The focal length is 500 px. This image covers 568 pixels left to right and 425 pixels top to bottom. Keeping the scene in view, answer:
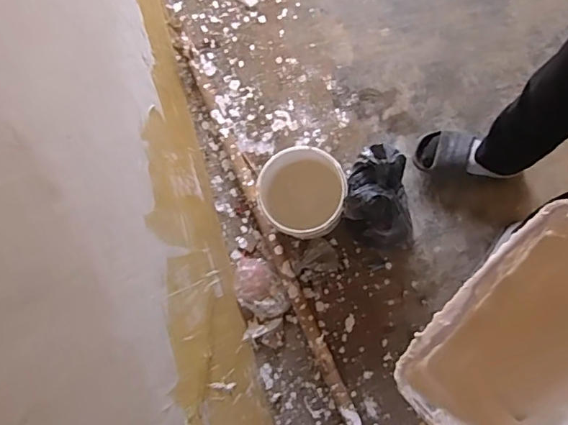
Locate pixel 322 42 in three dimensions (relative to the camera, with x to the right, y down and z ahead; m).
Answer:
(0.096, -0.425, 1.204)

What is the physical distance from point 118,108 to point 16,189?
0.331 metres

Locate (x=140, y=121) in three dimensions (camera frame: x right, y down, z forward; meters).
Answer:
(-0.230, -0.148, 0.822)

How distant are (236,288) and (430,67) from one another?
693 mm

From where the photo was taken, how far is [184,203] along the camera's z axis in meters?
0.942

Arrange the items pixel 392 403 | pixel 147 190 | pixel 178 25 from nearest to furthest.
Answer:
pixel 147 190
pixel 392 403
pixel 178 25

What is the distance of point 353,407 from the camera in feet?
3.483

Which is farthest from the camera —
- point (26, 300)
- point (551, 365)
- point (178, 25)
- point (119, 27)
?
point (178, 25)

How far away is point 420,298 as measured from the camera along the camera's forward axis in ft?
3.665

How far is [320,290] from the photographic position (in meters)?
1.148

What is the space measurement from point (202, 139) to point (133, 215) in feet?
1.943

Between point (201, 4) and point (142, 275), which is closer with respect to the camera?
point (142, 275)

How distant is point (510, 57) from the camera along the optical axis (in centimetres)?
114.1

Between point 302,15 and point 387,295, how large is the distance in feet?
2.348

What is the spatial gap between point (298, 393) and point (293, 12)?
90.7 centimetres

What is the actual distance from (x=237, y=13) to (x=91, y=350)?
3.207 feet

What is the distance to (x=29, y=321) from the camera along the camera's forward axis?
0.401 m

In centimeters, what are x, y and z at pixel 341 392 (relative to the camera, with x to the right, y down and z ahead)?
(12.4, 37.4, 106.1)

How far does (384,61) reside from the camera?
117.6 centimetres

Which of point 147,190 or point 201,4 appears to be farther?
point 201,4

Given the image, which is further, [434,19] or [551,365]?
[434,19]

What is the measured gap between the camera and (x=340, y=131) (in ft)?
3.859

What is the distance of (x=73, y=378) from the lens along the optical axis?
43.9 cm
